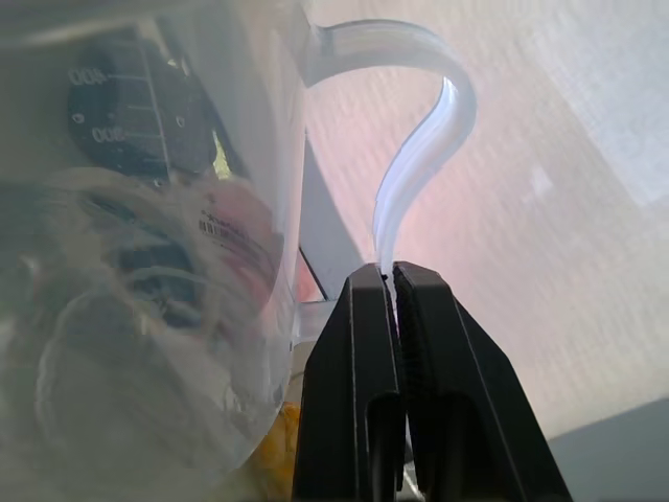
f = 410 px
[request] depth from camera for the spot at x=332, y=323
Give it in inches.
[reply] 2.8
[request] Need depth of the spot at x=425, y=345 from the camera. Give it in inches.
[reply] 2.6
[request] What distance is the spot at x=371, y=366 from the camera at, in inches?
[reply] 2.5
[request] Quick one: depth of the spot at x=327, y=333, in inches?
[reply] 2.8
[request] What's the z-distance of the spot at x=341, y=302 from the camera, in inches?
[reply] 3.0
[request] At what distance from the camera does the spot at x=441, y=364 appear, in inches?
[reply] 2.5
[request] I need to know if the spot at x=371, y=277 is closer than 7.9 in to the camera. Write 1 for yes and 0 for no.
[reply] 1
